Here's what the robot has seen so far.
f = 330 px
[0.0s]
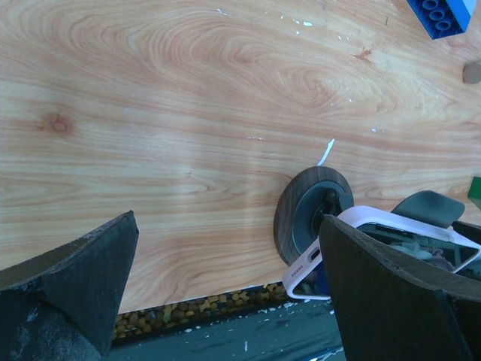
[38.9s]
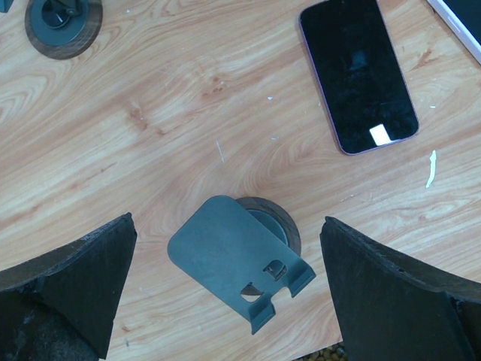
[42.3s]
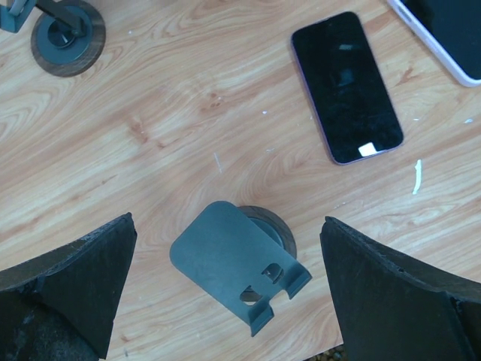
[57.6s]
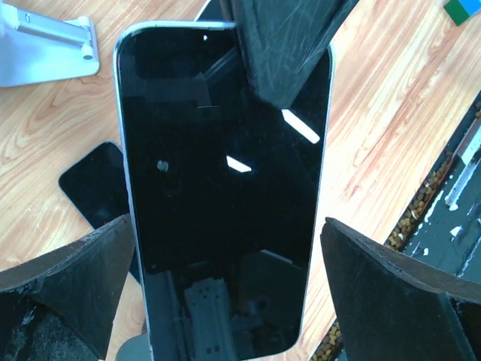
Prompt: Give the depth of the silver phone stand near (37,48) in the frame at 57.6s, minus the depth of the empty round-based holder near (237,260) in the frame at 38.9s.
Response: 9.7 cm.

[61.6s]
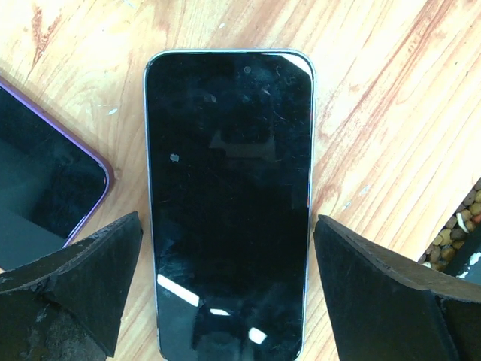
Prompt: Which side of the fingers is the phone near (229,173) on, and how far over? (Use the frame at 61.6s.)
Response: Right by 0.1 cm.

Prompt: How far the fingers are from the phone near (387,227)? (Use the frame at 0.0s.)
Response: 9.3 cm.

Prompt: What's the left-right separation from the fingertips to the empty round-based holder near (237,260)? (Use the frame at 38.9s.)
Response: Right by 0.6 cm.

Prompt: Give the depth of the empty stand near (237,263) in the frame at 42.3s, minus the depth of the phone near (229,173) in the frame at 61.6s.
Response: 11.8 cm.

